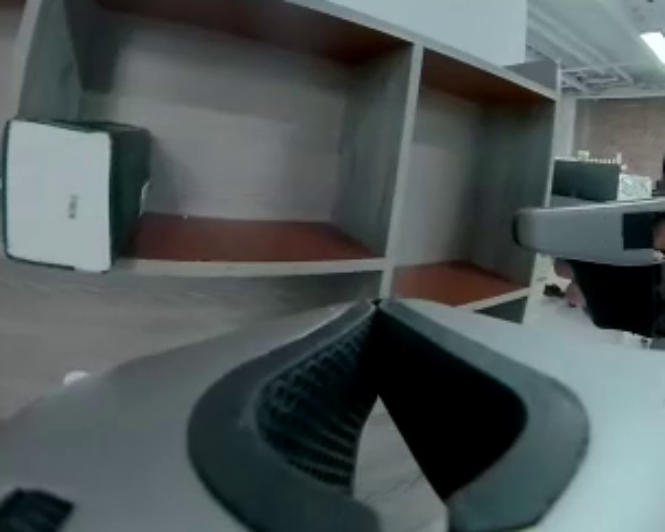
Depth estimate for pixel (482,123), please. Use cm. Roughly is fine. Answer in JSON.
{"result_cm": 46}
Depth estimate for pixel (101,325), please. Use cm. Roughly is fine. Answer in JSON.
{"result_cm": 36}
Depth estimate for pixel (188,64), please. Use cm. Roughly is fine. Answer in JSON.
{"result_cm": 29}
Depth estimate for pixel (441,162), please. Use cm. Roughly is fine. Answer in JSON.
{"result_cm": 46}
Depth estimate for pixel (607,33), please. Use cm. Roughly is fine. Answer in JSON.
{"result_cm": 216}
